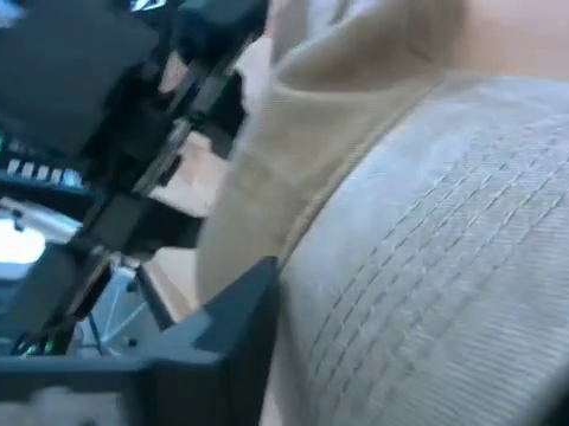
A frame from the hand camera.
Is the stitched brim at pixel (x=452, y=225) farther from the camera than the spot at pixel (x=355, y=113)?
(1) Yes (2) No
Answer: (2) No
